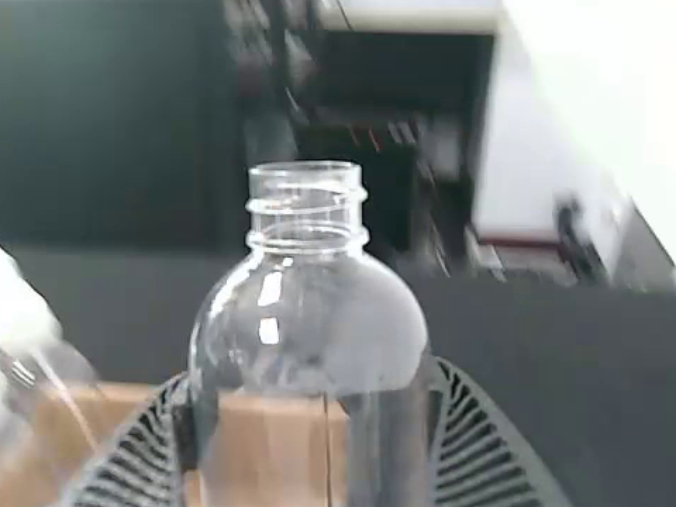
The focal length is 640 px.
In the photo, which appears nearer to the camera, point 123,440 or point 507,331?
point 123,440

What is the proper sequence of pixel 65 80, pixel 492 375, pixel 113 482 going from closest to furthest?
pixel 113 482, pixel 492 375, pixel 65 80

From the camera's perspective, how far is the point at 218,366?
10.9cm

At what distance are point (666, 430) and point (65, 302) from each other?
1.303 ft

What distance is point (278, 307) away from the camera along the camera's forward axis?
0.11 meters

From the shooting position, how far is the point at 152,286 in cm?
47.1

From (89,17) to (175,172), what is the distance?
19.8cm

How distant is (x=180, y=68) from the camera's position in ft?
2.51

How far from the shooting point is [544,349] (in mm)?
400

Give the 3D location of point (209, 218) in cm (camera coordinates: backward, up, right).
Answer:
(-85.7, 4.6, -17.2)

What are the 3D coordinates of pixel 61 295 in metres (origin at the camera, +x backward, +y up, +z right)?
(-0.470, -0.030, -0.202)

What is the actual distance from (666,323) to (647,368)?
0.05m

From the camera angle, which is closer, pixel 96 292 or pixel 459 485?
pixel 459 485

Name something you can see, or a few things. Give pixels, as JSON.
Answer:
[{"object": "clear bottle", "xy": [310, 364]}]

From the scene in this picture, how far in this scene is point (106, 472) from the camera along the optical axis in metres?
0.10

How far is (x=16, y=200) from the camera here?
0.80 metres

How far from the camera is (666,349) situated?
0.40 metres

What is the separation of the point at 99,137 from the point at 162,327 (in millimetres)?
434
